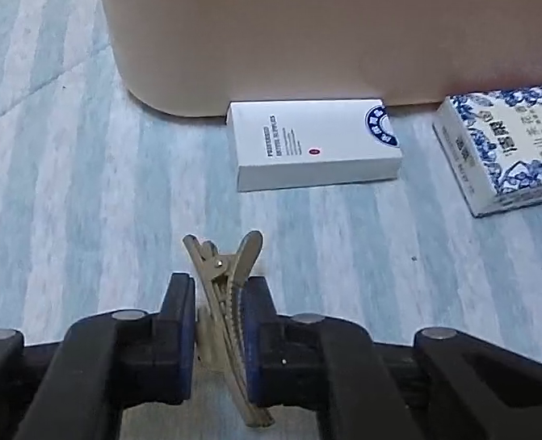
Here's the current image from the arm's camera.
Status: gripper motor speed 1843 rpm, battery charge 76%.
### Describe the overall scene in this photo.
A black gripper holds a tan or gold-coloured clip with toothed jaws above a surface with pale blue and white stripes. Beyond it are a small white box with printed text and, at the right edge, a box with a blue floral pattern. Part of a large, smooth beige object is visible along the top.

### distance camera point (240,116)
8.4in.

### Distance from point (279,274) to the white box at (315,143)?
1.9in.

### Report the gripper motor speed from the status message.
1843 rpm

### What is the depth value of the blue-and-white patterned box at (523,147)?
8.4in.

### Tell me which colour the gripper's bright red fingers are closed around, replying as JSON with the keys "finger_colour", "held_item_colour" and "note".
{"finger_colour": "black", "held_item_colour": "tan or gold", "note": "The gripper's fingers are black, not red."}

